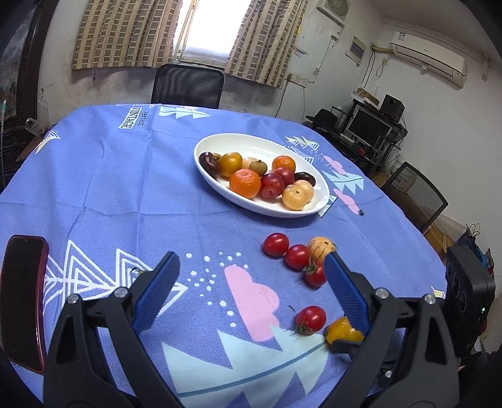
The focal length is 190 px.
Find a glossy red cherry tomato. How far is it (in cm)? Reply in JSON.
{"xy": [276, 244], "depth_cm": 22.2}
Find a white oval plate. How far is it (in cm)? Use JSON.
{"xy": [265, 150], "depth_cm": 43.5}
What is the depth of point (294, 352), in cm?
13.7
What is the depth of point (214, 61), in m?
1.088
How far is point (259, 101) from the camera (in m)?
1.431
